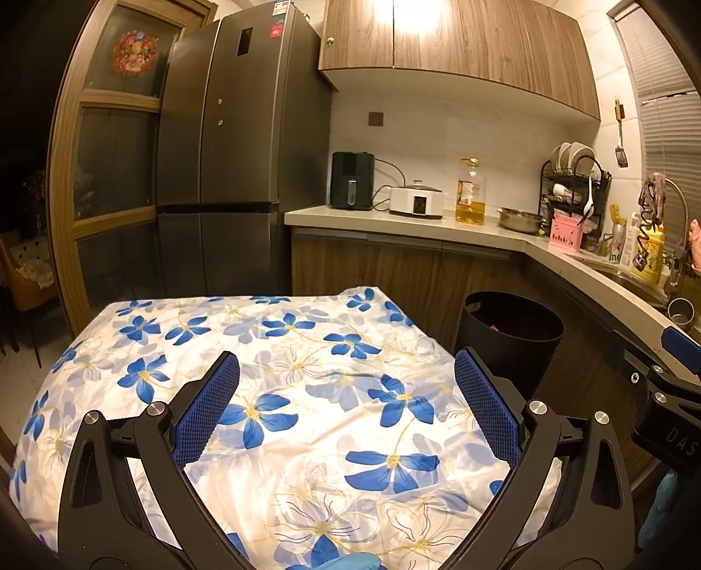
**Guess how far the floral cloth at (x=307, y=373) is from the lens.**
37.9 cm

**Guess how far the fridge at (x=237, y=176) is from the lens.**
93.2 cm

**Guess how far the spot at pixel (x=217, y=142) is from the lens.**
90.3 cm

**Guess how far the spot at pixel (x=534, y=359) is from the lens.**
35.6 cm

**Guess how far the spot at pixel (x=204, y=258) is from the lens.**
109.0 cm

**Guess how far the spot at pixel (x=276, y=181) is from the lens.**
96.5 cm

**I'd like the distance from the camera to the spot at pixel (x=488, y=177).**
132.8 cm

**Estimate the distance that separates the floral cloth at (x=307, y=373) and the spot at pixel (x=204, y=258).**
95.2 cm

